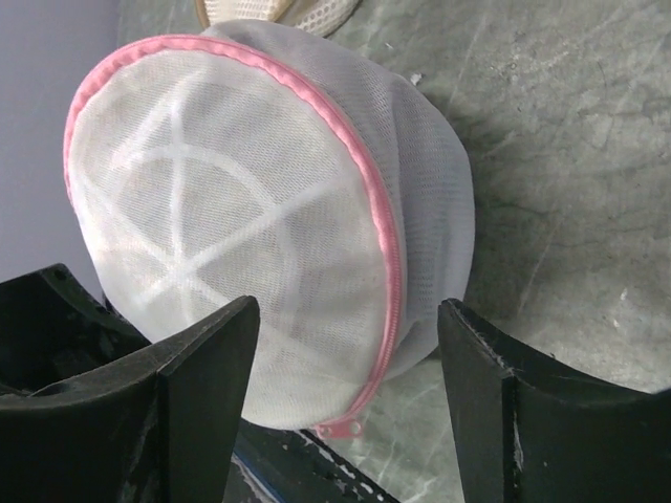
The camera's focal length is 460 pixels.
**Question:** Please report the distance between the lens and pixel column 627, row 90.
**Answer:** ~15.1 centimetres

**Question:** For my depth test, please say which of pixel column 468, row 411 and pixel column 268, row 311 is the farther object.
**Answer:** Pixel column 268, row 311

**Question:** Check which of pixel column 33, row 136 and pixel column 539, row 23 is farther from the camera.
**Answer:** Pixel column 33, row 136

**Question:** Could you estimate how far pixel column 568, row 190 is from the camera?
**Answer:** ~16.8 centimetres

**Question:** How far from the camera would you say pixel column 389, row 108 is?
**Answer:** ~15.7 centimetres

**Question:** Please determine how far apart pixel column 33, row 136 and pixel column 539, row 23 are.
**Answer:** ~71.4 centimetres

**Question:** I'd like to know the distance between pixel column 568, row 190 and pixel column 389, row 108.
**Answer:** ~7.6 centimetres

